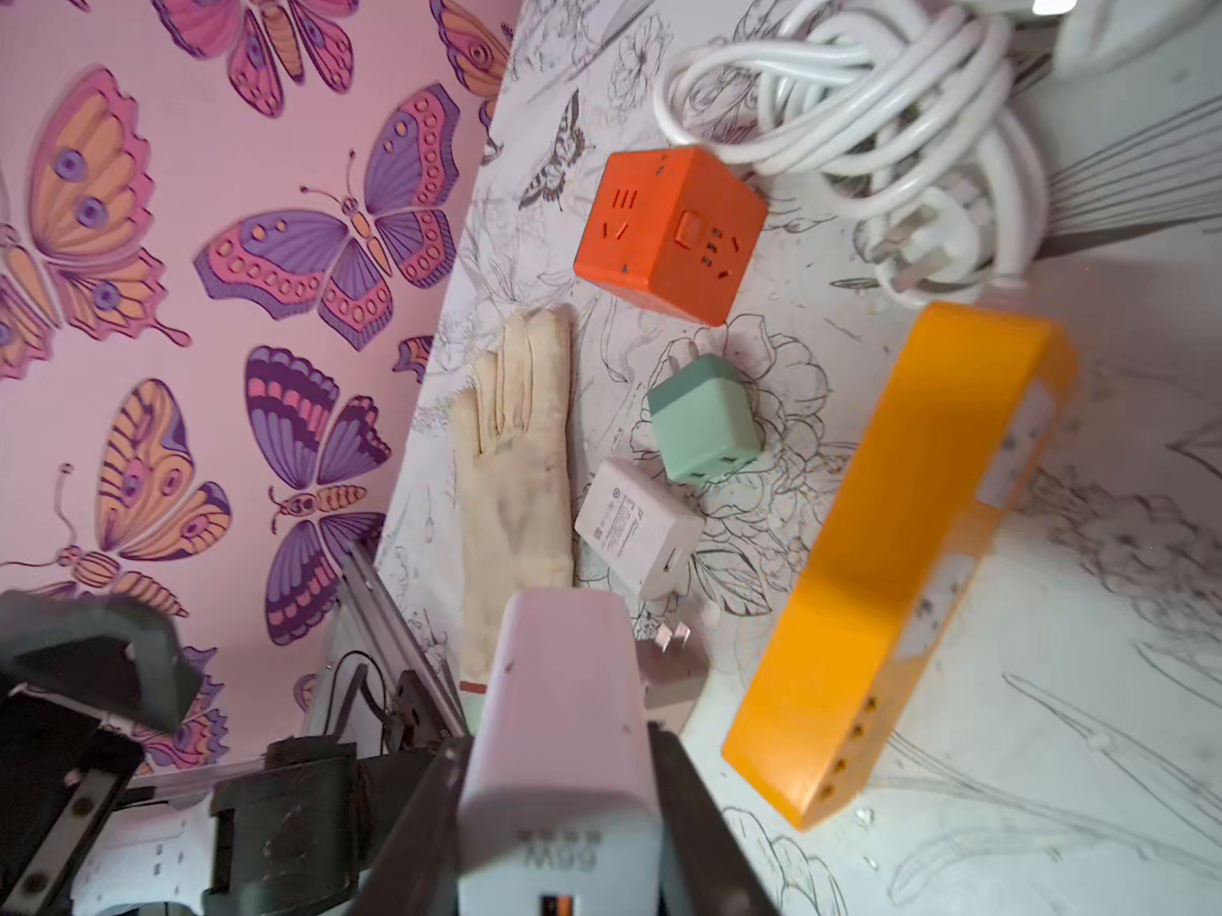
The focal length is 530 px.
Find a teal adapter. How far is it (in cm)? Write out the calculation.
Position in the image: (709, 440)
Edges: (654, 436), (748, 404)
Span in the image = √((748 − 654)² + (436 − 404)²) = 99 px
Real span ≈ 4.5 cm
Depth = focal length × real span / span in the image = 530 × 4.5 / 99 = 24.1 cm
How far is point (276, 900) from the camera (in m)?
0.272
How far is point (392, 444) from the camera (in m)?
0.637
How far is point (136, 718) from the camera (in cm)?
17.3
